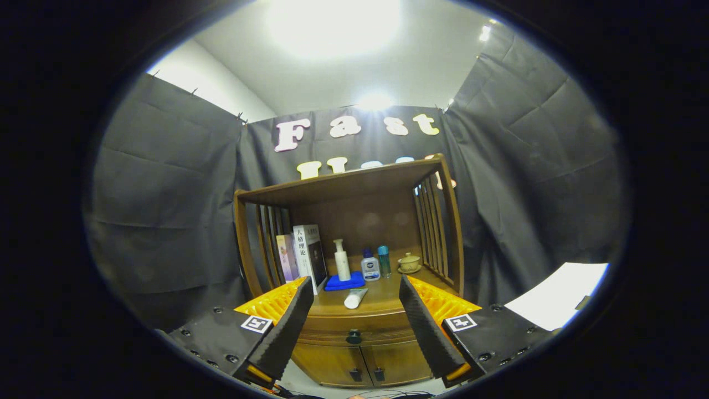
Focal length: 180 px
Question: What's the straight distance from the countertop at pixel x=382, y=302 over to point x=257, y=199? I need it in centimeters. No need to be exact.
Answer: about 49 cm

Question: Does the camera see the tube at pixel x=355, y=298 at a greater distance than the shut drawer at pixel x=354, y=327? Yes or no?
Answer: yes

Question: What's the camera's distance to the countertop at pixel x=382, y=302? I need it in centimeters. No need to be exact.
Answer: about 42 cm

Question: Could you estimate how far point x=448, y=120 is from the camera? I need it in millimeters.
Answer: about 1598 mm

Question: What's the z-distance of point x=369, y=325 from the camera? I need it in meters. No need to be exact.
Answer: about 0.35 m

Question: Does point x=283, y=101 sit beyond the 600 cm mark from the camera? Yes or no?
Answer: no

